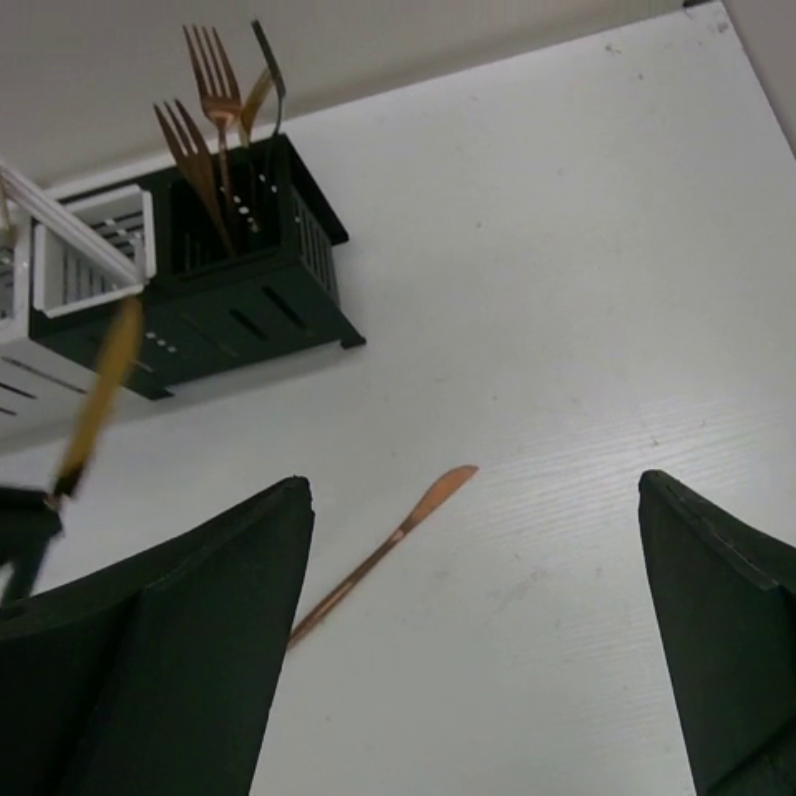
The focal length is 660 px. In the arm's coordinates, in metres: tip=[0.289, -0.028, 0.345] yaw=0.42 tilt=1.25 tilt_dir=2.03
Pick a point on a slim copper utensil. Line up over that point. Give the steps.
Slim copper utensil: at (455, 480)
Where the gripper would land: (558, 603)
Gap right in the picture ≈ -0.072 m
Gap up in the picture ≈ 0.089 m
Picture right, in the arm's axes = (cos(yaw), sin(yaw)) = (cos(0.42), sin(0.42)) = (0.913, 0.408)
Picture up, in the arm's axes = (-sin(yaw), cos(yaw)) = (-0.408, 0.913)
Move = gap right * picture right + gap up * picture up = -0.072 * (0.913, 0.408) + 0.089 * (-0.408, 0.913) = (-0.102, 0.052) m
Goal = tip + move = (0.289, -0.028) + (-0.102, 0.052) = (0.187, 0.024) m
Length of the move = sqrt((-0.102)^2 + 0.052^2) = 0.114 m
Lined up before the move (within 0.02 m)? 0.114 >= 0.02, so no
